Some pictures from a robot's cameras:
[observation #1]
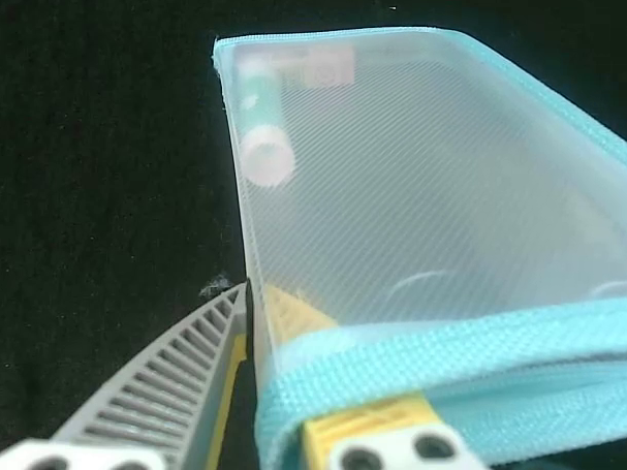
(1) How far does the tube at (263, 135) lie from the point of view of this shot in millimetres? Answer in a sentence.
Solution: The z-distance from the camera to the tube at (263, 135) is 220 mm.
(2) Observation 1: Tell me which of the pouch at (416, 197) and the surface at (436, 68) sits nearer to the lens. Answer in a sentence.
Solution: Out of the pouch at (416, 197) and the surface at (436, 68), closest to the camera is the pouch at (416, 197).
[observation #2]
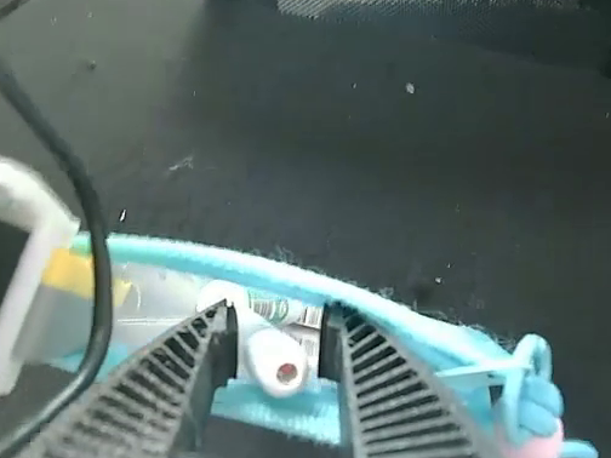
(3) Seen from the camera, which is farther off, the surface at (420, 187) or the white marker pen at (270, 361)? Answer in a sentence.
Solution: Of the pair the surface at (420, 187) and the white marker pen at (270, 361), the one farther out is the surface at (420, 187).
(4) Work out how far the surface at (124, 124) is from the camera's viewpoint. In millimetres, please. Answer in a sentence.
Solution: The distance from the camera to the surface at (124, 124) is 427 mm.
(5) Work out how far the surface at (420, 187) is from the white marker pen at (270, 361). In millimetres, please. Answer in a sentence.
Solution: The real-world distance between the surface at (420, 187) and the white marker pen at (270, 361) is approximately 232 mm.
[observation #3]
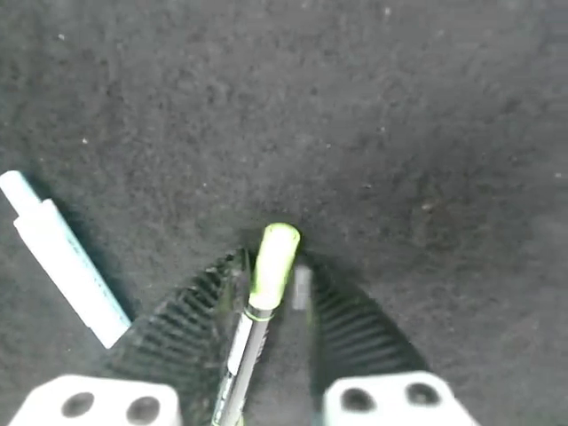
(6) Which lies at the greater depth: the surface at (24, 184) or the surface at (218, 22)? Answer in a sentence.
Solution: Of the surface at (24, 184) and the surface at (218, 22), the more distant from the viewpoint is the surface at (24, 184).
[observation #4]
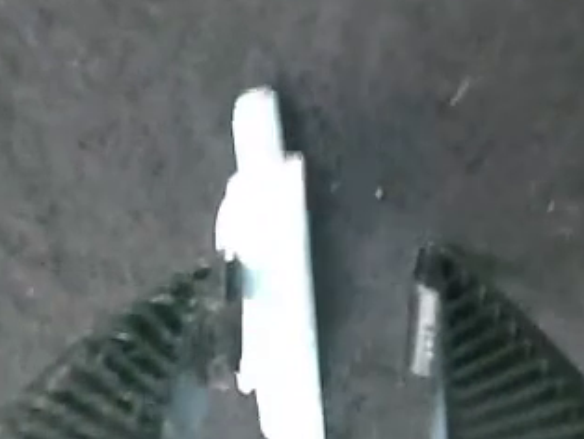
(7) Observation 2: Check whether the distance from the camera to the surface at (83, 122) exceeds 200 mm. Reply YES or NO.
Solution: YES
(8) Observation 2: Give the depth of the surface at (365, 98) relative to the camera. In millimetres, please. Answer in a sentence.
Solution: The surface at (365, 98) is at a depth of 392 mm.
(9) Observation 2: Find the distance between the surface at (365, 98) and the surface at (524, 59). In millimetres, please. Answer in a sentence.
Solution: The distance of the surface at (365, 98) from the surface at (524, 59) is about 109 mm.
